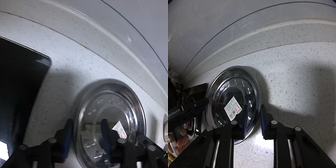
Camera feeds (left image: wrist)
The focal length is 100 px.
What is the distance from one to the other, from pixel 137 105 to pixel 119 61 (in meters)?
0.09

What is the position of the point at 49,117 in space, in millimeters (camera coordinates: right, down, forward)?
(-39, 37, 105)

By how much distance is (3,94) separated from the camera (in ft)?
0.27

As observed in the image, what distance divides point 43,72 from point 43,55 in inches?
0.95

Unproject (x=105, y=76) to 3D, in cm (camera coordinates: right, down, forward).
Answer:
(3.6, -1.2, 17.0)

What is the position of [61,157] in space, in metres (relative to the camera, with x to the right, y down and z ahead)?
(-0.017, 0.054, 0.060)

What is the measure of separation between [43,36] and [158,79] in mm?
268

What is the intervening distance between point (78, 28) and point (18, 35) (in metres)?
0.09

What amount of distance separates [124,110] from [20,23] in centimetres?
23.2

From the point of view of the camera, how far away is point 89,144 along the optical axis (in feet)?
0.38

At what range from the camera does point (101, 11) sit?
128 mm

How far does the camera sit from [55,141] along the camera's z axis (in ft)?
0.23

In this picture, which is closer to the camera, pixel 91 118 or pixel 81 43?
pixel 91 118

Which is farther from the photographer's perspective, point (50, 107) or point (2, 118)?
point (50, 107)

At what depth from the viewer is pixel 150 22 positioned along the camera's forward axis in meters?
0.12

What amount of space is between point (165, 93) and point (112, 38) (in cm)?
23.3

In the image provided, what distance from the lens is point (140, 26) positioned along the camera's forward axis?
12.9 cm

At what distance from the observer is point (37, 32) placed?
0.13 m

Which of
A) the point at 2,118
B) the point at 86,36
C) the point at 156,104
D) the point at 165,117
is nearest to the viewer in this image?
the point at 2,118

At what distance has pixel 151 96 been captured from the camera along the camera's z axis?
254mm

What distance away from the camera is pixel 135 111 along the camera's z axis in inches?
6.61

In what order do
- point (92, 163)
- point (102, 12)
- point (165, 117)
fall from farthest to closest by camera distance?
point (165, 117)
point (102, 12)
point (92, 163)

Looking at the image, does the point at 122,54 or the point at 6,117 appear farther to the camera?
the point at 122,54
